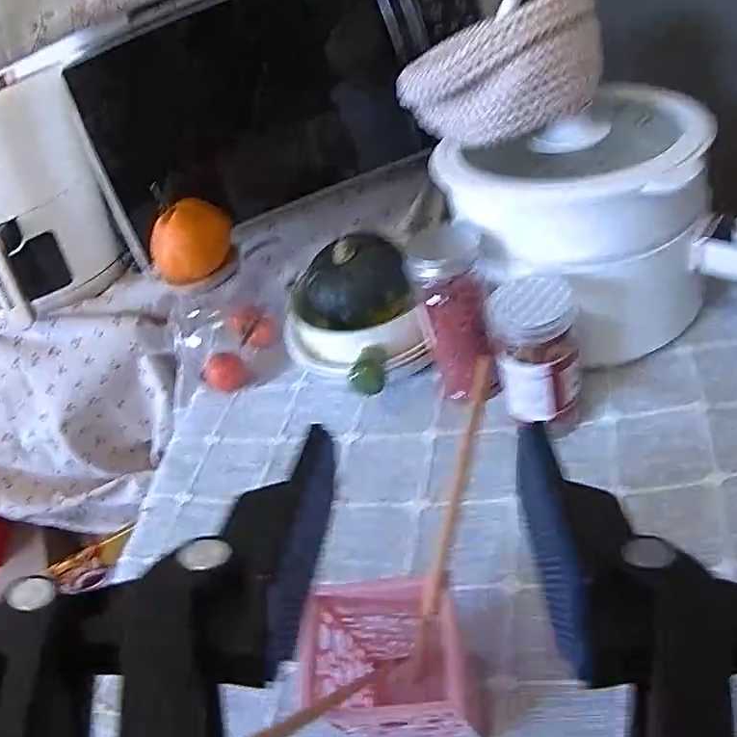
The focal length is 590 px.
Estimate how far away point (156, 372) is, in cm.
65.3
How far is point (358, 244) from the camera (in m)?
0.547
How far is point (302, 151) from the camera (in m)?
0.621
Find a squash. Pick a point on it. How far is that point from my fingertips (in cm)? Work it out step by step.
Where the fingertips would meet: at (432, 459), depth ≈ 12.9 cm
Squash: at (355, 282), depth ≈ 53.1 cm
Ahead = object depth - fingertip depth = 53.1 - 12.9 = 40.2 cm
Right of the fingertips ≈ -6.6 cm
Down from the fingertips ≈ -4.9 cm
Distance = √(ahead² + right² + down²) = √(40.2² + (-6.6)² + (-4.9)²) = 41.0 cm
